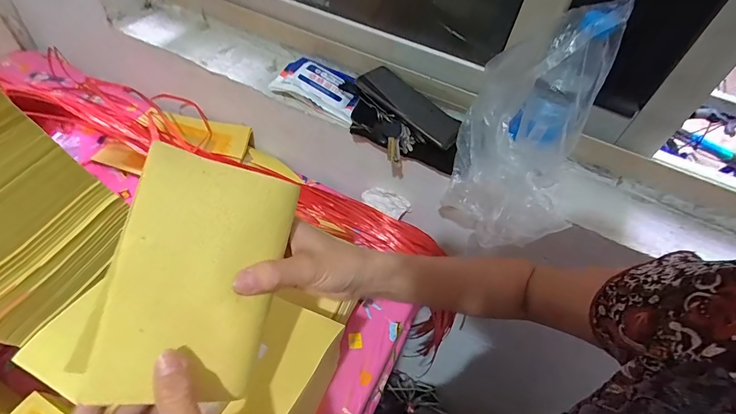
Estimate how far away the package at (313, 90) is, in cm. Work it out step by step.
Opposite edges: (269, 84), (352, 122)
Real size ≈ 14.7 cm
Size in the image = √((352 - 269)² + (122 - 84)²) = 91 px
Focal length ≈ 380 px
Depth = focal length · real size / size in the image = 380 · 14.7 / 91 = 61.4 cm
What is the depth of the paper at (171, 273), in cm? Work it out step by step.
Opposite edges: (224, 164), (148, 403)
Real size ≈ 17.4 cm
Size in the image = √((224 - 148)² + (403 - 164)²) = 251 px
Depth = focal length · real size / size in the image = 380 · 17.4 / 251 = 26.3 cm
